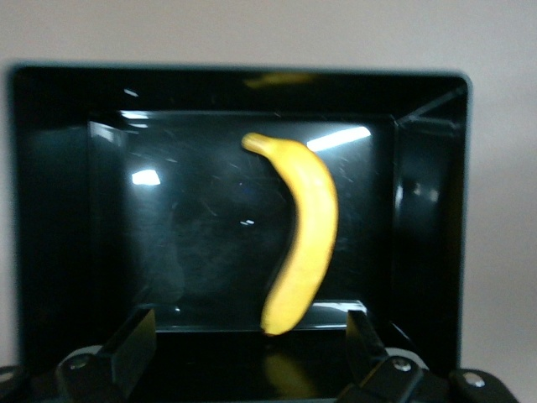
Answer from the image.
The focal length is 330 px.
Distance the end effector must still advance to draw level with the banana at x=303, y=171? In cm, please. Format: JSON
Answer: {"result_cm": 13.3}
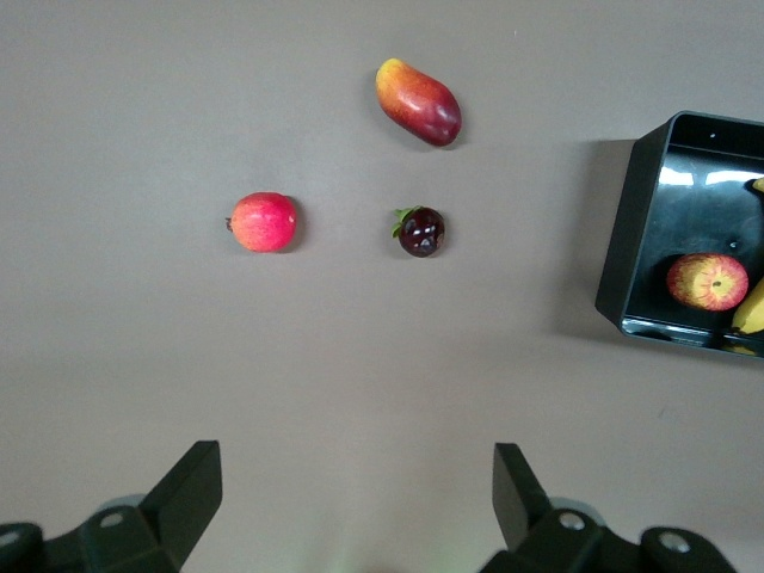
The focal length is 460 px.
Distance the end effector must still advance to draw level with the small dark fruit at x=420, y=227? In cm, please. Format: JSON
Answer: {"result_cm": 40.0}
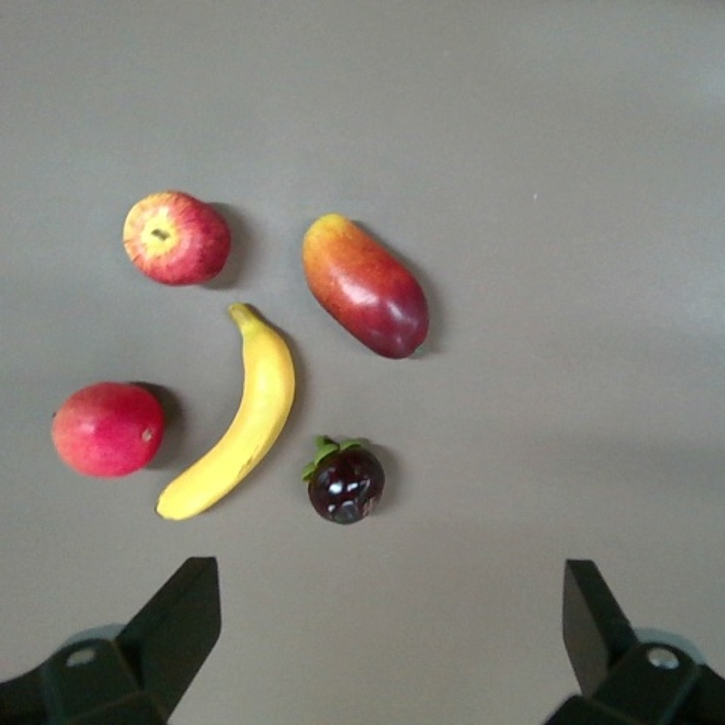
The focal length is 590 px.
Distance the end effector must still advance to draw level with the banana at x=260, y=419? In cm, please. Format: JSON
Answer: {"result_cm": 29.3}
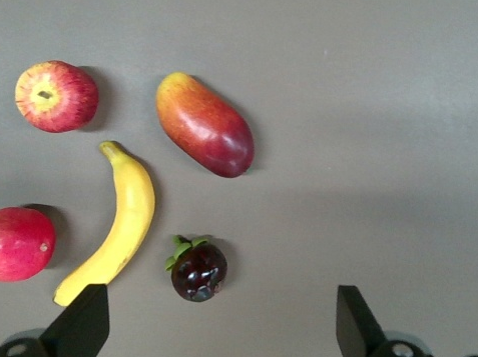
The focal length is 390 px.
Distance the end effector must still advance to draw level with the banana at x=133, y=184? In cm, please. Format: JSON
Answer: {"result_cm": 23.9}
